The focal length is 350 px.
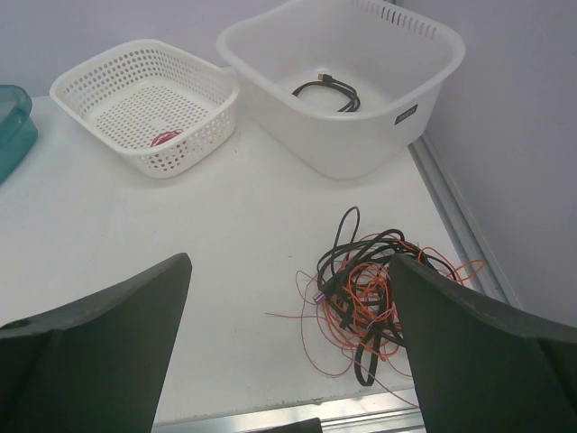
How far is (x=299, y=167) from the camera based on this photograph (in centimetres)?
58.8

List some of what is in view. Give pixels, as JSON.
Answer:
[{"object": "cables", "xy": [371, 293]}]

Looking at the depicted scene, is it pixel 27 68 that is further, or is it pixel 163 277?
pixel 27 68

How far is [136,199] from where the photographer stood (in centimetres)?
57.6

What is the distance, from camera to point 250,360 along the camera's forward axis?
40.9 centimetres

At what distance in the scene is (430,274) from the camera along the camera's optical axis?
11.2 cm

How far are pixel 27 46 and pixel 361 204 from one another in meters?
0.752

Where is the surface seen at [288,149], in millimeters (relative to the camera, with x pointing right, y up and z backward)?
(-2, 119, -615)

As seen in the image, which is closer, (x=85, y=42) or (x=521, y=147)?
(x=521, y=147)

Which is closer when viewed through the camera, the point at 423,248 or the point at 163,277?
the point at 163,277

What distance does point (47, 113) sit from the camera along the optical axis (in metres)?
0.753

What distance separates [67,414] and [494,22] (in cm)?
54.9

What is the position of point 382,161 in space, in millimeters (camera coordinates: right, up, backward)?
(147, 88, -554)

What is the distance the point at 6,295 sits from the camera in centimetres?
48.8

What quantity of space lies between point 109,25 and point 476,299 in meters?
0.848

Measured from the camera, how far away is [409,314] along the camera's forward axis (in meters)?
0.122

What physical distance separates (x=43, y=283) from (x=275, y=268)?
0.335 m

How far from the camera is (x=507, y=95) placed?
425 millimetres
